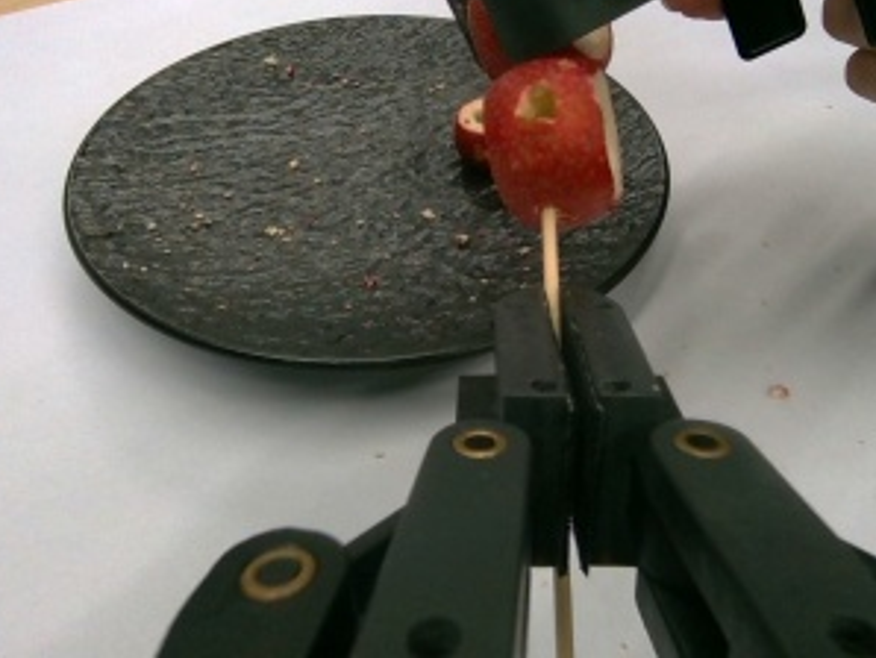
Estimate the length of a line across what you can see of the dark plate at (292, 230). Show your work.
True span: about 13.5 cm
Opposite edges: (72, 240), (478, 173)
Span in the image = sqrt((478 - 72)^2 + (240 - 173)^2) = 411 px
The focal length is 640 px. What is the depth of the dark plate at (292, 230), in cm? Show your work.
Depth = focal length * true span / span in the image = 640 * 13.5 / 411 = 21.0 cm
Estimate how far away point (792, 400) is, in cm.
18.8
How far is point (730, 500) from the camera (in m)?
0.062
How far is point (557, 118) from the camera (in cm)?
10.9
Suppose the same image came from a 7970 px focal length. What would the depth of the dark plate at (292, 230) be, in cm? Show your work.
Depth = focal length * true span / span in the image = 7970 * 13.5 / 411 = 261.8 cm
